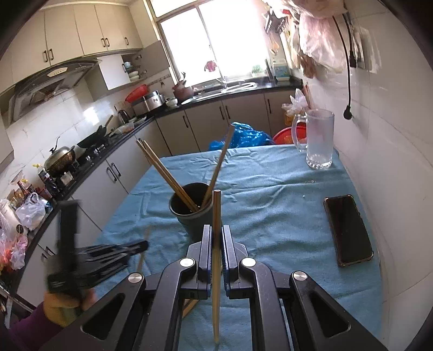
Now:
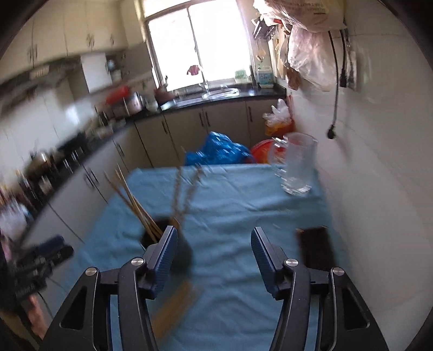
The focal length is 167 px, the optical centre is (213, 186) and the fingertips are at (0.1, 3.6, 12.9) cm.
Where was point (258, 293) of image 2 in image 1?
[288, 259]
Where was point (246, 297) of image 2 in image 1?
[277, 263]
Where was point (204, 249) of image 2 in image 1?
[232, 220]
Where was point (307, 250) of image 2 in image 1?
[335, 216]
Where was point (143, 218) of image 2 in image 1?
[177, 187]
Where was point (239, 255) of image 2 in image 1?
[268, 223]
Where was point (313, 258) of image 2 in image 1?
[342, 223]
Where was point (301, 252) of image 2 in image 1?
[330, 217]
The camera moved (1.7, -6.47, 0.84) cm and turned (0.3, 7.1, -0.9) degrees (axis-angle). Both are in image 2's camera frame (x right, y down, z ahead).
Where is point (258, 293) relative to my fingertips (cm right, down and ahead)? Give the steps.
In image 1: (288, 259)
Lens distortion: too large to triangulate
Estimated depth ≈ 24.8 cm
Right of the camera ≈ 8.2 cm
Down from the camera ≈ 19.4 cm
Offset = (right, down, depth) - fingertips = (8.2, 19.4, 24.8) - (0.1, 3.6, 12.9) = (8.1, 15.8, 11.9) cm
Between the fingers? no
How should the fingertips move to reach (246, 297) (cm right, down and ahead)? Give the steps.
In image 1: (277, 263)
Lens distortion: too large to triangulate
Estimated depth ≈ 24.8 cm
Right of the camera ≈ 6.0 cm
Down from the camera ≈ 20.0 cm
Offset = (right, down, depth) - fingertips = (6.0, 20.0, 24.8) - (0.1, 3.6, 12.9) = (5.9, 16.4, 11.9) cm
Between the fingers? no
